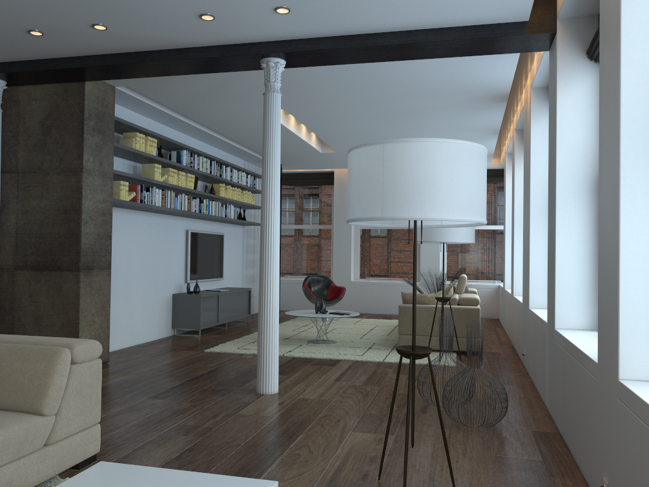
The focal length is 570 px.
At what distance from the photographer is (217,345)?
24.6 ft

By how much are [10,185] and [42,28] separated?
1.98 metres

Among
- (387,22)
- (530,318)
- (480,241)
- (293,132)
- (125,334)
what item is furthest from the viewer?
(480,241)

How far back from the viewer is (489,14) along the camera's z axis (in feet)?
13.9

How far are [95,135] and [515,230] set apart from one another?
18.1 ft

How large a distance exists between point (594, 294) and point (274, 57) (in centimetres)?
320

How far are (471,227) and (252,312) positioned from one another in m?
6.15

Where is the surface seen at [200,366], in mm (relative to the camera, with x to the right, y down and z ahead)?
(-1313, 1303, 6064)

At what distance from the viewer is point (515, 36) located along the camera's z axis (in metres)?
4.39

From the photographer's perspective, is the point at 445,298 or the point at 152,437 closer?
the point at 152,437

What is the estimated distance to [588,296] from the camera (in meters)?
4.20

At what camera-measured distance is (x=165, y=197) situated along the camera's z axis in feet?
24.3

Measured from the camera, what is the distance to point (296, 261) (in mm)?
12603

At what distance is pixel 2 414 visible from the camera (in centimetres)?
281

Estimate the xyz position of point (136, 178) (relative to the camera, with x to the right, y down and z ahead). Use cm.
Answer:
(-219, -76, 668)

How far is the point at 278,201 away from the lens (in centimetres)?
498

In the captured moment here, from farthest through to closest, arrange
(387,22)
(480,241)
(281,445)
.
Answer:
(480,241) > (387,22) > (281,445)

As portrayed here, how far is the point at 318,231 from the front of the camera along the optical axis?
12497mm

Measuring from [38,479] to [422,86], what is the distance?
4950 millimetres

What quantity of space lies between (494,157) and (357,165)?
9258mm

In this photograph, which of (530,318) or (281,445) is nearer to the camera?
(281,445)

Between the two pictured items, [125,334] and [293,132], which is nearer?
[125,334]

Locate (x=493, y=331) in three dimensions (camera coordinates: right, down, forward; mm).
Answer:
(2778, 1437, 9391)
